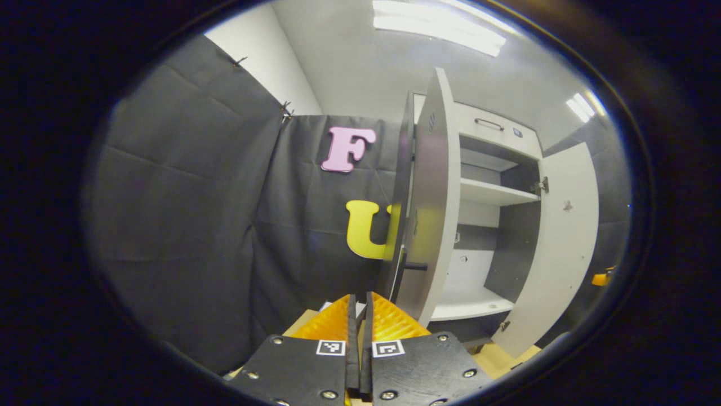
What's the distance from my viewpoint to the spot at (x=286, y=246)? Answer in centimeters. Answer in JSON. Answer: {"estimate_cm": 91.6}
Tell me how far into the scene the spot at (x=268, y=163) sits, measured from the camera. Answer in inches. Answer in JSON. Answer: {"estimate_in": 38.6}
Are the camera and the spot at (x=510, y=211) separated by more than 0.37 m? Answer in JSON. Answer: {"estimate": true}
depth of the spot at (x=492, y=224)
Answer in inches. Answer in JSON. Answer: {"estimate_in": 26.7}
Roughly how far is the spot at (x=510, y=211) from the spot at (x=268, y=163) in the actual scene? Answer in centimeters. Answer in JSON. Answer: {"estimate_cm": 132.3}
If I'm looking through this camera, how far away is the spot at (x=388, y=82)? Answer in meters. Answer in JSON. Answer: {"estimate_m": 1.616}
